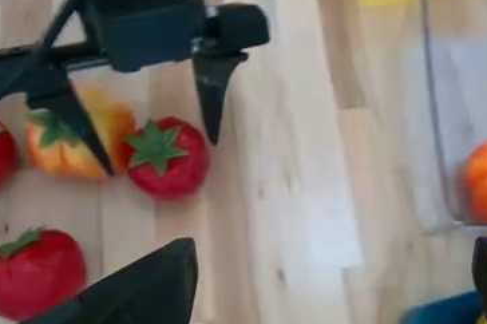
Operator: To spot the red tomato at <32, 276> near the beginning of an edge-to-edge sweep of the photo, should the sweep begin at the left or right edge? Format: JSON
Robot: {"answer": "left"}
Operator: If the arm jogs its gripper a bit to the left in the camera image, does that move it toward or away from the red tomato at <32, 276>? Format: JSON
Robot: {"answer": "toward"}
